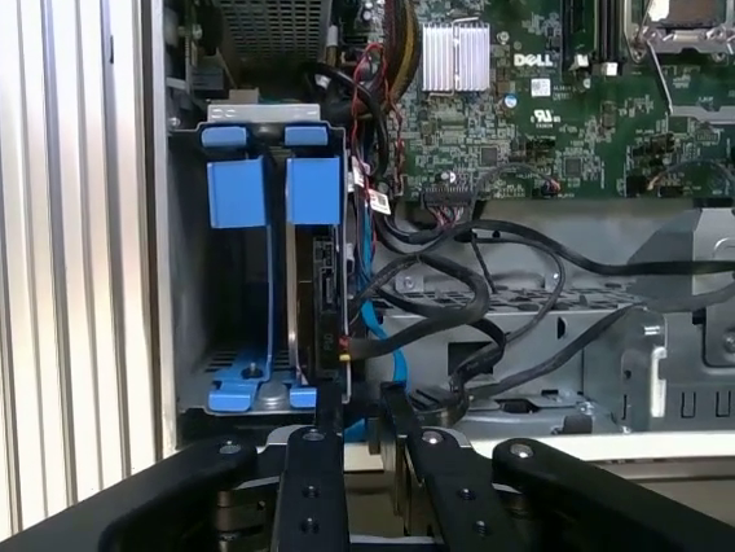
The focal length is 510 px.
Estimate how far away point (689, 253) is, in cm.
27.2
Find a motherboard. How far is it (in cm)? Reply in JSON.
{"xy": [595, 97], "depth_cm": 34.5}
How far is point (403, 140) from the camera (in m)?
0.339
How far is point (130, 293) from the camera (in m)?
0.352
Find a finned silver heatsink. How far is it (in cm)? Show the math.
Location: (454, 47)
Opposite edges: (456, 22), (456, 91)
Size in the image = 91 - 22 = 69 px
True size ~ 4.4 cm
Distance = focal length * true size / size in the image = 510 * 4.4 / 69 = 32.5 cm
